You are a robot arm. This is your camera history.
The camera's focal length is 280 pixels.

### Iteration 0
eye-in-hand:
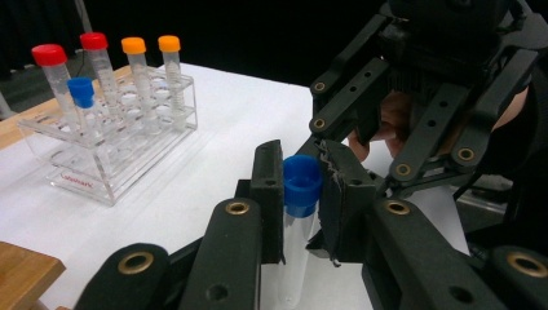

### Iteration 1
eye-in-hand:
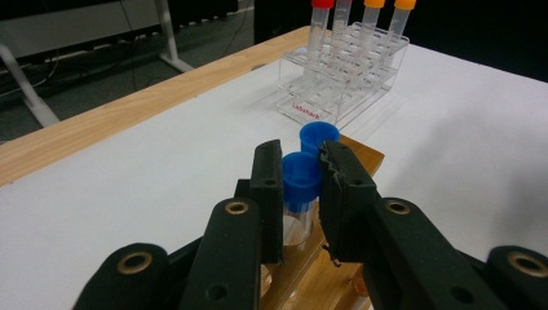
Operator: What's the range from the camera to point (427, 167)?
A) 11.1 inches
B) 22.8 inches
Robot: A) 11.1 inches
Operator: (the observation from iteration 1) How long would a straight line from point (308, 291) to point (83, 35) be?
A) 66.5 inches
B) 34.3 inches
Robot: A) 66.5 inches
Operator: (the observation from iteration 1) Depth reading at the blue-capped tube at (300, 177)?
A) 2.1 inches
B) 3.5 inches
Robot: B) 3.5 inches
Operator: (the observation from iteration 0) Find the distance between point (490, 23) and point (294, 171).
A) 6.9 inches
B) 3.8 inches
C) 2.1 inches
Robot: B) 3.8 inches
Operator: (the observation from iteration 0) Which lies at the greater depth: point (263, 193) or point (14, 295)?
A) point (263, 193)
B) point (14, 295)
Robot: B) point (14, 295)
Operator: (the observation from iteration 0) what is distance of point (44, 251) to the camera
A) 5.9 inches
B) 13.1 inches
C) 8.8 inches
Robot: C) 8.8 inches
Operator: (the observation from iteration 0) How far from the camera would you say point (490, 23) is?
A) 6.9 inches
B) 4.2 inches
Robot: B) 4.2 inches
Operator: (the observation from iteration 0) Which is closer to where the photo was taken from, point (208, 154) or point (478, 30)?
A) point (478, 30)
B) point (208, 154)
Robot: A) point (478, 30)
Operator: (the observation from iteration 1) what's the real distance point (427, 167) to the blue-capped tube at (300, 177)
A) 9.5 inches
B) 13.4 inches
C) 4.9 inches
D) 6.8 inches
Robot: A) 9.5 inches
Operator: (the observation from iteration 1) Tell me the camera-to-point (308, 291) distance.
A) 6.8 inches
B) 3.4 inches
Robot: A) 6.8 inches
